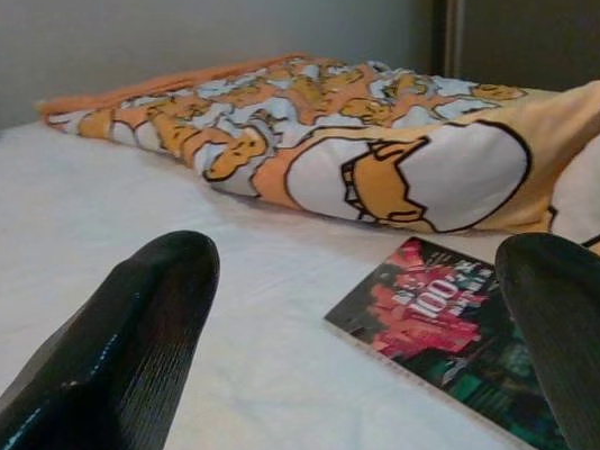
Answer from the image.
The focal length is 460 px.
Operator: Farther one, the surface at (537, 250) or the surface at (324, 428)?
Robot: surface at (324, 428)
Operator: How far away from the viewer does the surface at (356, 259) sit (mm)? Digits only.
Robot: 474
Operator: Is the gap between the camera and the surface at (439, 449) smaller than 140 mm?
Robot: no
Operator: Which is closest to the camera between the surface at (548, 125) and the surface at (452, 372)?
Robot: surface at (452, 372)
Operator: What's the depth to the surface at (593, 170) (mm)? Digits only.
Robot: 369
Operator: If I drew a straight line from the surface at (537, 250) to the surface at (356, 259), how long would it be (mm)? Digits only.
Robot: 387
